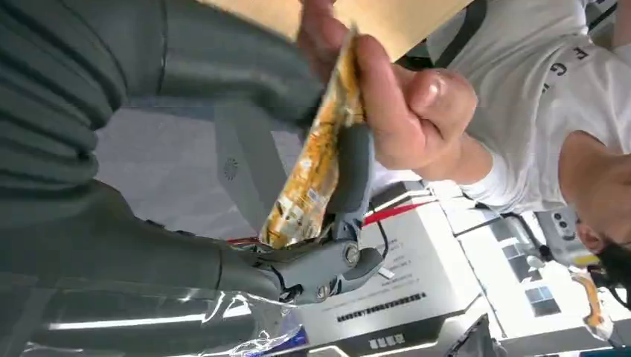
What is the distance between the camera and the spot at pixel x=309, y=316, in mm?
6175 millimetres
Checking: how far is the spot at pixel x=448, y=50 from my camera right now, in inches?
30.7 inches
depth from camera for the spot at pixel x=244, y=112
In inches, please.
55.1 inches
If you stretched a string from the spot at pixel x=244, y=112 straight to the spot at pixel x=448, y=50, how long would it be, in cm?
88.6 centimetres
